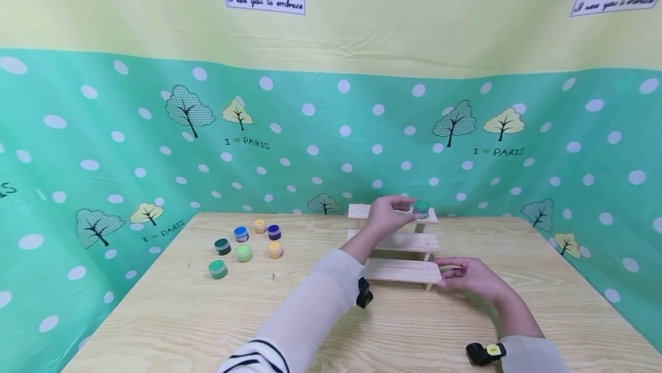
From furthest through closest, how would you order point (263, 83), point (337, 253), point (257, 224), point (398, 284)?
point (257, 224) > point (398, 284) > point (263, 83) > point (337, 253)

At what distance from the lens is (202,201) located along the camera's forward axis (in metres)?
0.72

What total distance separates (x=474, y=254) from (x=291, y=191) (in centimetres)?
50.4

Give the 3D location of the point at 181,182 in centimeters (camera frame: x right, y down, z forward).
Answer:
(-42.6, -1.4, 66.8)

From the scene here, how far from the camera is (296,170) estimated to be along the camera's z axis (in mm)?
618

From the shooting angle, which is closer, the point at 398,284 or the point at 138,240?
the point at 398,284

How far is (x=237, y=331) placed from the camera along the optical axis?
1.462ft

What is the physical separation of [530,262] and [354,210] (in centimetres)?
45.0

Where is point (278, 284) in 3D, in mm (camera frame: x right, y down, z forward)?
(-123, 238, 531)

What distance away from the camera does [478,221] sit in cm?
70.1

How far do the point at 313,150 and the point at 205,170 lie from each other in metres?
0.31

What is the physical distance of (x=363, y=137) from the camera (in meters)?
0.57

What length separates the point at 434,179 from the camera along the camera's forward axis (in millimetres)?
642

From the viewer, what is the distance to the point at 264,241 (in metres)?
0.64

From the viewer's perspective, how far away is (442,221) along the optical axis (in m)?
0.72

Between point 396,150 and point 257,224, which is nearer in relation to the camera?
point 396,150

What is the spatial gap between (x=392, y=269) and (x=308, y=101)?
42.5cm

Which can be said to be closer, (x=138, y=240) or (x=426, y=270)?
(x=426, y=270)

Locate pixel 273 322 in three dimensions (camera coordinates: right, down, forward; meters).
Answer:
(-0.075, 0.181, 0.291)

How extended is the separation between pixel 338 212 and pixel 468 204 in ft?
1.22

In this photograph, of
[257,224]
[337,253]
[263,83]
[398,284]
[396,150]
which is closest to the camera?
[337,253]

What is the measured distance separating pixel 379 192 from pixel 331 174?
141 mm

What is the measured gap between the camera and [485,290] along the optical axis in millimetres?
430
